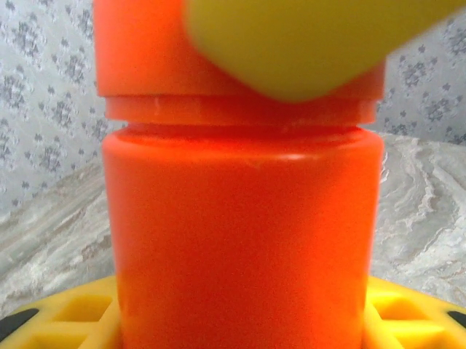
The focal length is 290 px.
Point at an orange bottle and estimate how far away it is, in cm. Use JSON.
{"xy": [242, 192], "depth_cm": 4.3}
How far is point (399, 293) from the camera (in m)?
0.069
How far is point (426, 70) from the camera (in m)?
0.539
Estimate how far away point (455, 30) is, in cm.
48.7
